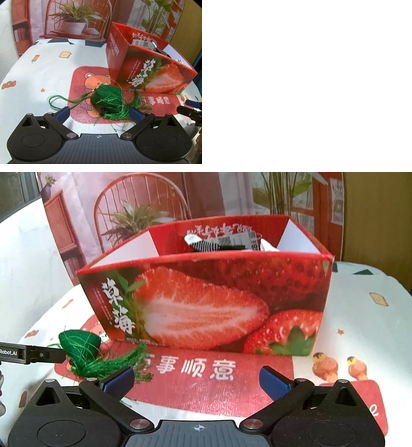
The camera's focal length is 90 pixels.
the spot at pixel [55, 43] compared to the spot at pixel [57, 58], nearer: the spot at pixel [57, 58]
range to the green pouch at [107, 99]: 16.6 centimetres
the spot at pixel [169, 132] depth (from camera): 5.1 centimetres
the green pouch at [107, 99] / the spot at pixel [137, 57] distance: 10.2 centimetres
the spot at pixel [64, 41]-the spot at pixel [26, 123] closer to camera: the spot at pixel [26, 123]
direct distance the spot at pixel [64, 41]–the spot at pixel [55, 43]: 4.8 centimetres
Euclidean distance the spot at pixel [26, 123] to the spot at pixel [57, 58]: 27.6 centimetres
